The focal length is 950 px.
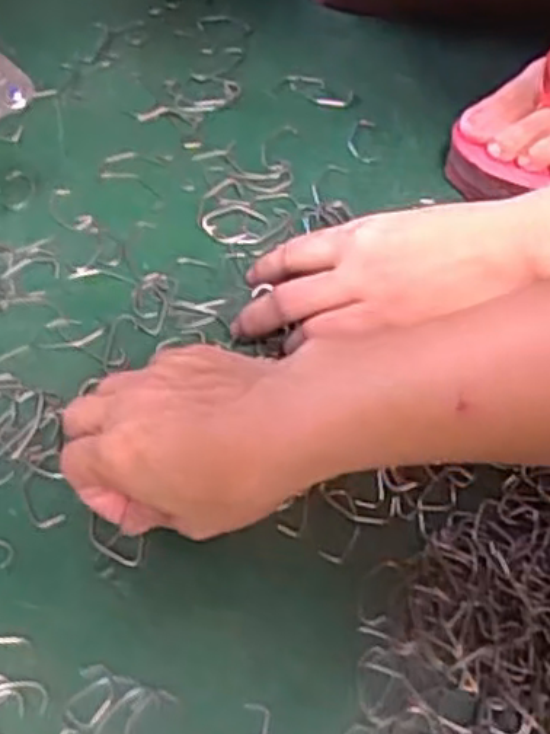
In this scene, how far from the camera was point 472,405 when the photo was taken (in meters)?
0.297

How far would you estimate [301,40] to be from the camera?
0.623 meters

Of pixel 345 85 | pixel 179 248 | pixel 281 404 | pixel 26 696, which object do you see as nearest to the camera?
pixel 281 404

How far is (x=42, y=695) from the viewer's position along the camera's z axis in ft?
1.248

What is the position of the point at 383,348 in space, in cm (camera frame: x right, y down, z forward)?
(3.7, -0.7, 32.6)

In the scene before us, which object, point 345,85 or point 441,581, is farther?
point 345,85

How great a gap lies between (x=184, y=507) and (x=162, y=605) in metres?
0.067

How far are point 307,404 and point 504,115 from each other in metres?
0.276

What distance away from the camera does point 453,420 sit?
0.303 meters

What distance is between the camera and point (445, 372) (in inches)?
12.01

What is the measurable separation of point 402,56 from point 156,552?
38.4cm

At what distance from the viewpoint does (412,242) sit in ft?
1.419

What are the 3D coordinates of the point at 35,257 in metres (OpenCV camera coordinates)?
(-0.128, -0.059, 0.505)

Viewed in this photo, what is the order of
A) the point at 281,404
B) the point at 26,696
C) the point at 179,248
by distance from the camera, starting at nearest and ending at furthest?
the point at 281,404
the point at 26,696
the point at 179,248

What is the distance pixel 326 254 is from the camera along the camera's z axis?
1.485 ft

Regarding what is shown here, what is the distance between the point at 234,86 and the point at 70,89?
102mm

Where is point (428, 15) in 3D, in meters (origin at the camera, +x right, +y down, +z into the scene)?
(0.107, -0.246, 0.650)

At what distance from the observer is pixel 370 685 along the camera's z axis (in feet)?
1.278

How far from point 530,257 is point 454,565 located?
13.8 centimetres

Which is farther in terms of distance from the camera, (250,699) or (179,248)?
(179,248)

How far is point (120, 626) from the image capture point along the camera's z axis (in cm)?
39.8

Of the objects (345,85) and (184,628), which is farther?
(345,85)

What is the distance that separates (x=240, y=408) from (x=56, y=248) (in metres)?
0.209
